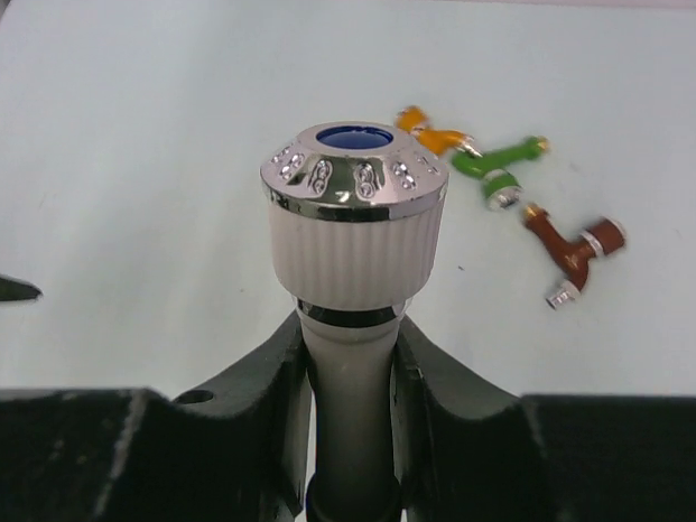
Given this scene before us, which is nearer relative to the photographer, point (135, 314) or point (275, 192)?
point (275, 192)

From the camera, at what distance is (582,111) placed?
0.520 meters

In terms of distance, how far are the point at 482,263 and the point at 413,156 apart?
1.354ft

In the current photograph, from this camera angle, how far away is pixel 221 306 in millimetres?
522

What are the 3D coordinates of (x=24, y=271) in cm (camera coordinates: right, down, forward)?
(-43.5, 1.4, 58.7)

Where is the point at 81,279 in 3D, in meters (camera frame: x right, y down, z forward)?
(-0.346, 0.024, 0.567)

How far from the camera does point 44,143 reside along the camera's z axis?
65.4 cm

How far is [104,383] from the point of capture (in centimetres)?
51.7

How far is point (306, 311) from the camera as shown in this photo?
0.344 feet

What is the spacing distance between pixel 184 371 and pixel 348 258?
1.551 feet

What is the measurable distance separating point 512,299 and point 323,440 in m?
0.391

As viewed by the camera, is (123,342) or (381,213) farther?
(123,342)

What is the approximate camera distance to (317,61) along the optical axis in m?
0.612

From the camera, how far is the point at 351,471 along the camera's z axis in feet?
0.389

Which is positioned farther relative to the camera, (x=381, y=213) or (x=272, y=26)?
(x=272, y=26)

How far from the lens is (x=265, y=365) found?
0.093 metres

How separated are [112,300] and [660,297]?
24.65 inches

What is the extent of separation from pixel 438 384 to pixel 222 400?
38mm

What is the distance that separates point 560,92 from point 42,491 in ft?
2.026

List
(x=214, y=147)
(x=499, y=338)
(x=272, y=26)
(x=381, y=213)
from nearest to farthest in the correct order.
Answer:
(x=381, y=213) → (x=499, y=338) → (x=214, y=147) → (x=272, y=26)

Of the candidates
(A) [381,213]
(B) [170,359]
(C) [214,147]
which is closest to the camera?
(A) [381,213]

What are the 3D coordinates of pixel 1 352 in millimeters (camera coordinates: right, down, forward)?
(-437, 115, 552)

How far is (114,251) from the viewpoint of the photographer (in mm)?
572
